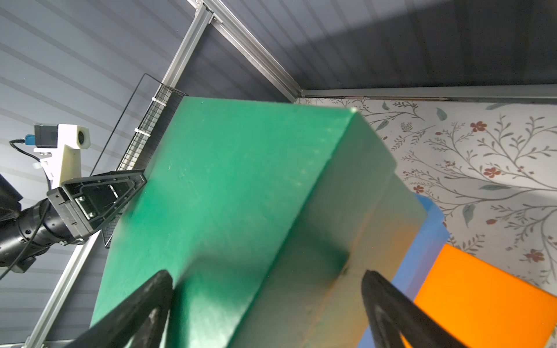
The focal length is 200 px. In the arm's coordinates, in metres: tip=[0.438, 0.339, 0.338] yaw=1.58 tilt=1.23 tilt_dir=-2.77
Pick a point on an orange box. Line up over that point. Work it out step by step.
Orange box: at (494, 311)
Going straight down, the gripper lands at: (271, 282)
Offset right in the image: about 0.072 m
Offset up in the image: about -0.006 m
Image right, in the arm's axes = (cos(yaw), sin(yaw)) = (cos(1.58), sin(1.58)) = (-0.009, 1.000)
Image up, in the arm's axes = (-sin(yaw), cos(yaw)) = (-1.000, -0.009)
Move = offset right * image right + offset up * image up = 0.072 * (-0.009, 1.000) + (-0.006) * (-1.000, -0.009) = (0.005, 0.072) m
Target = tip + move = (0.438, 0.339) + (0.005, 0.072) = (0.443, 0.411) m
Distance to move = sqrt(0.005^2 + 0.072^2) = 0.072 m
Lined up already (within 0.02 m)? 0.072 >= 0.02, so no
